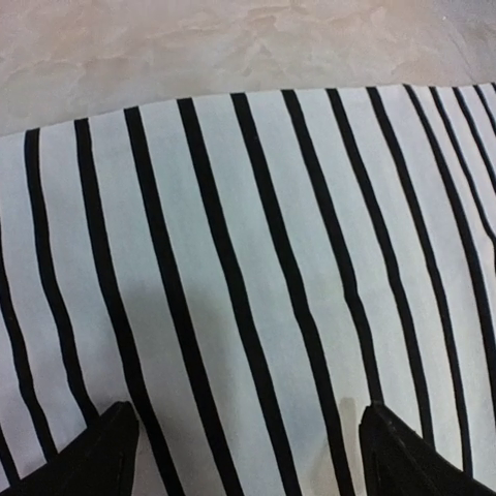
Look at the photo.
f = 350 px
the black-and-white striped garment at (251, 266) in-plane gripper correction: 0.1cm right, 3.3cm up
gripper advance to level with the black-and-white striped garment at (251, 266): 3.6cm
